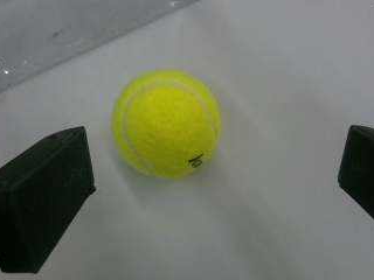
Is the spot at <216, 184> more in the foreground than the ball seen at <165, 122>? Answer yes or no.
no
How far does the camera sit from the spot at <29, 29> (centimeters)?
24.7
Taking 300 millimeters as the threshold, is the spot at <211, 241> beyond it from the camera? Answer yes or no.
no
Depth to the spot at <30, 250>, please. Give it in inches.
2.4
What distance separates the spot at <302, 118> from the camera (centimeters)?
19.8
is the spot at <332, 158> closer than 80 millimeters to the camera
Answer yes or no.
no
